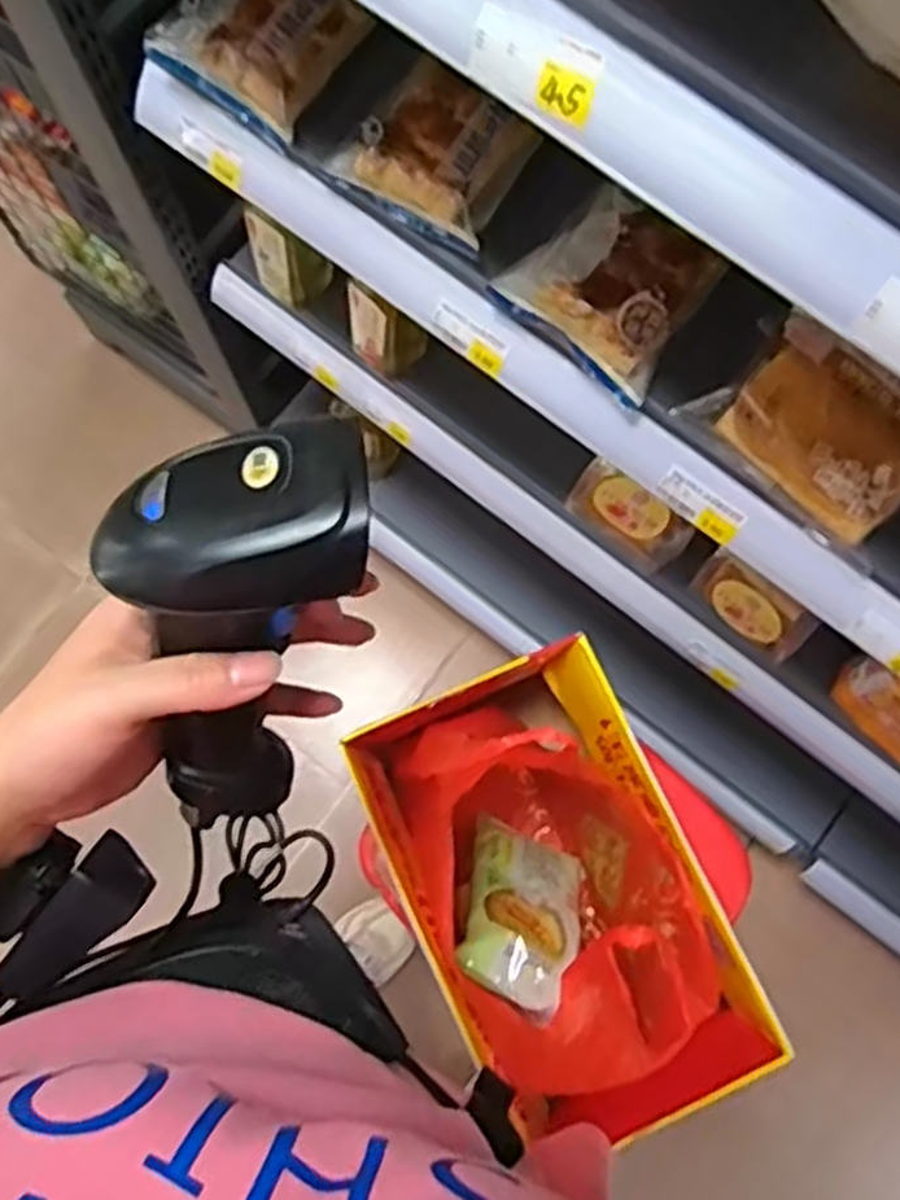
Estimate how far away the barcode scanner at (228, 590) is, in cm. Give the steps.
Opposite edges: (233, 434), (233, 818)
Actual size ≈ 13.2 cm
Size in pixels = 818 - 434 = 384 px
Focal length ≈ 950 px
Depth = focal length · actual size / size in pixels = 950 · 13.2 / 384 = 32.7 cm
